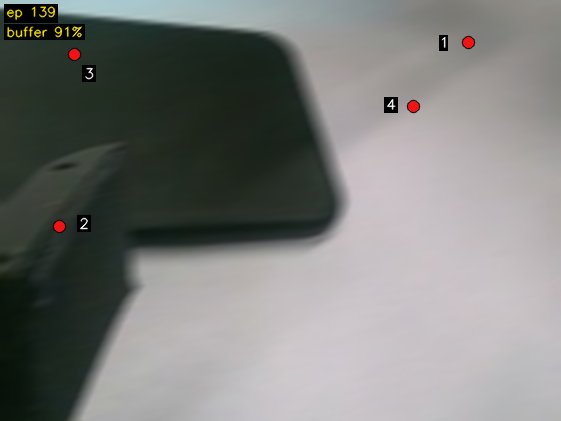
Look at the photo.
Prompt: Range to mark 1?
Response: I'd estimate 0.280 m.

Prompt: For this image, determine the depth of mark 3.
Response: 0.185 m, roughly.

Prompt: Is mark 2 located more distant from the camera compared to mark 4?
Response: no

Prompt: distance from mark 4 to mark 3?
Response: I get 0.127 m.

